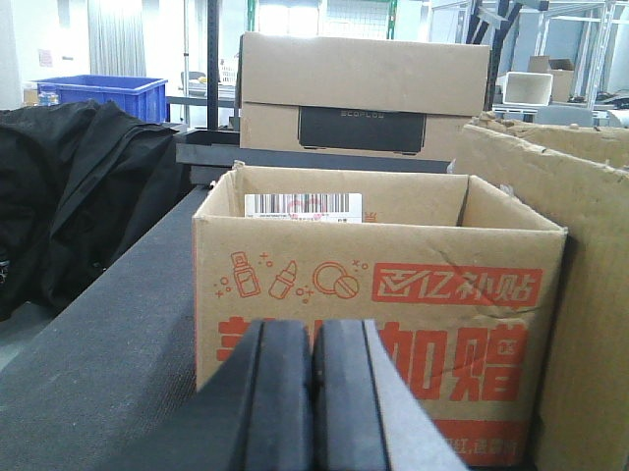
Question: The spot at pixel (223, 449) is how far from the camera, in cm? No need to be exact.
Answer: 6 cm.

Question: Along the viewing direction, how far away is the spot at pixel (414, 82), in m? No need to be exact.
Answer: 0.90 m.

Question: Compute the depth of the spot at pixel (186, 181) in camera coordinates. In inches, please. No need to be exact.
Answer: 43 in.

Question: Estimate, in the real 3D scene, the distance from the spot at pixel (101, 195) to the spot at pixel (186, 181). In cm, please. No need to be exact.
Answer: 18 cm.

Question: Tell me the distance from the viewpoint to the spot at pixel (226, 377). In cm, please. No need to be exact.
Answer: 8 cm.

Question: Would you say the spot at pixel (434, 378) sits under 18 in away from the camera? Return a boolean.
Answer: True

